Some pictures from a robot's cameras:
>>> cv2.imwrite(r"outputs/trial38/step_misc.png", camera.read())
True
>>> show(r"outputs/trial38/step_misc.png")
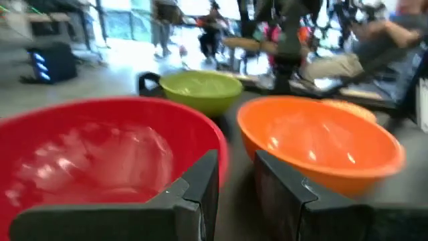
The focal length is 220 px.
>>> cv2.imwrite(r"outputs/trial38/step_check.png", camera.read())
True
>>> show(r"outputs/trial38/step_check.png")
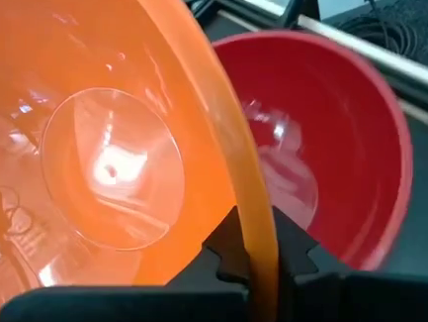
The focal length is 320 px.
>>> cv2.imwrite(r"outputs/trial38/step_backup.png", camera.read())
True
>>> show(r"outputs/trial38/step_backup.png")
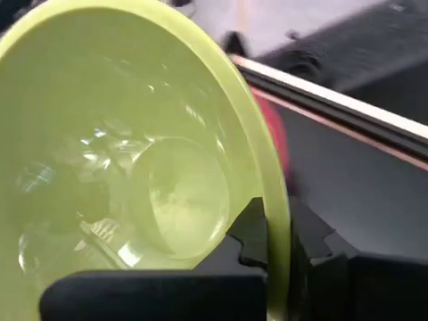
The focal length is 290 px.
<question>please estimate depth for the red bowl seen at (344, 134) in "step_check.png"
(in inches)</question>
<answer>10.9</answer>
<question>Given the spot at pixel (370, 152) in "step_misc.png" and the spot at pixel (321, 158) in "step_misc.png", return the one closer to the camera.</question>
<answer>spot at pixel (370, 152) in "step_misc.png"</answer>
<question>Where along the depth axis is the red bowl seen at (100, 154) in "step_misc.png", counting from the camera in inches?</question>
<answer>12.1</answer>
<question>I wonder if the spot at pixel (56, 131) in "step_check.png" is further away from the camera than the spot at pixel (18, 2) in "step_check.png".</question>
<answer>yes</answer>
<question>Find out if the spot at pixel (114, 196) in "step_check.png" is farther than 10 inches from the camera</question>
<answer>no</answer>
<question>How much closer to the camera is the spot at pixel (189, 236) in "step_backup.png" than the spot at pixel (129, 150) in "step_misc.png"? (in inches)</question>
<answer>6.2</answer>
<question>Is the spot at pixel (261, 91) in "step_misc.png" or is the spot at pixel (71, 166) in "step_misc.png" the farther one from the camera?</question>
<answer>spot at pixel (261, 91) in "step_misc.png"</answer>
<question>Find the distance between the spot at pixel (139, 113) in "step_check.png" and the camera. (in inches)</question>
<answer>5.6</answer>
